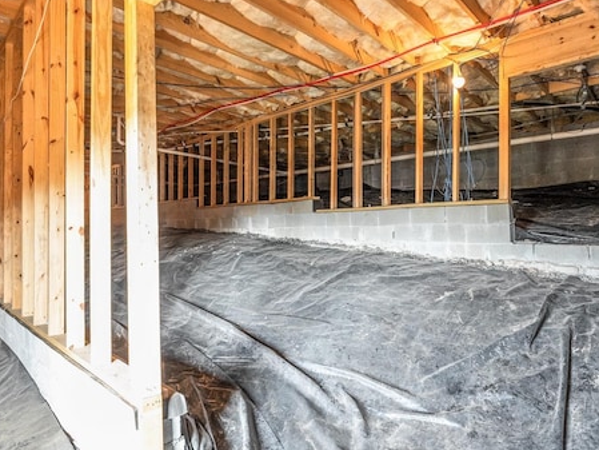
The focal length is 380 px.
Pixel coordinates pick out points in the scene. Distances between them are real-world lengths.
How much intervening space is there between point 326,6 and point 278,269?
80.3 inches

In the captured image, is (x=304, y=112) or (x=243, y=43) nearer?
(x=243, y=43)

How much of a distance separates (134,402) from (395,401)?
3.57ft

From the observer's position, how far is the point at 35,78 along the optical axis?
90.7 inches

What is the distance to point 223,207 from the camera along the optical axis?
556 centimetres

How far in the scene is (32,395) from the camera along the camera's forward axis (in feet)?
6.89

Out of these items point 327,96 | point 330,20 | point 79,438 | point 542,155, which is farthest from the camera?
point 542,155

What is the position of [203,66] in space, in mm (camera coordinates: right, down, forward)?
(-903, -1463, 3578)

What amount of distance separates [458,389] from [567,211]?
3183mm

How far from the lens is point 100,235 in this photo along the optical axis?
4.96 ft

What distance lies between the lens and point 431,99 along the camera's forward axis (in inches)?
184

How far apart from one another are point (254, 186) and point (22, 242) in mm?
3155

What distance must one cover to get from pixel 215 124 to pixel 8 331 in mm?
3669

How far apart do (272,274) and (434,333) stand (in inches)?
60.1

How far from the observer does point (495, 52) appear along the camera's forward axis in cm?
349

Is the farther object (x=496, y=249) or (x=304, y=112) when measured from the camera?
(x=304, y=112)

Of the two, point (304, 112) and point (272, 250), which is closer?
point (272, 250)

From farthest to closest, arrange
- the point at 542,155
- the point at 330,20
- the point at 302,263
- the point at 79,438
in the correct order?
the point at 542,155 > the point at 302,263 > the point at 330,20 > the point at 79,438

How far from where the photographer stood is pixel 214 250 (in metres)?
4.22

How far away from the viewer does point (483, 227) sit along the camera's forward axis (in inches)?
133

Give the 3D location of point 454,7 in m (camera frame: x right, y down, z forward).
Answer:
(1.08, -1.54, 2.95)

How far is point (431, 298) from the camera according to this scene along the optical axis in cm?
262

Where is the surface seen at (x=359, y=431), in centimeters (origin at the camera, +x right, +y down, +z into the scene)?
(23, 82, 151)
